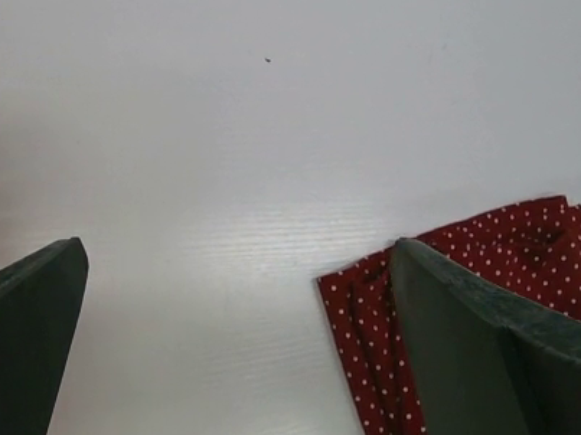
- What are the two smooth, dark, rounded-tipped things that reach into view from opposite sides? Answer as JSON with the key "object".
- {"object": "gripper fingers"}
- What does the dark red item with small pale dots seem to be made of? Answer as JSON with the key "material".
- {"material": "fabric"}
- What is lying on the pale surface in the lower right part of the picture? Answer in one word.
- Cloth
- State how much farther from the camera pixel (571, 275) is than the point @ (372, 326).
- 7.0 cm.
- From where the camera is, is pixel (136, 180) the more distant one compared to pixel (495, 262)? Write 1 for yes and 0 for no.
- 0
- For this photo, is pixel (353, 118) or pixel (7, 84) closer to the camera?
- Pixel (7, 84).
